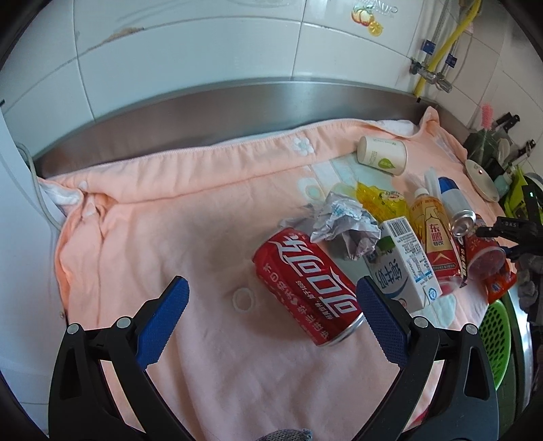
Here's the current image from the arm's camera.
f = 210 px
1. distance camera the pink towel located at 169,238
23.3 cm
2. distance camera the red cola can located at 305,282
16.4 cm
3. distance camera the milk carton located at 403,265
18.2 cm
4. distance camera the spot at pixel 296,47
25.3 cm
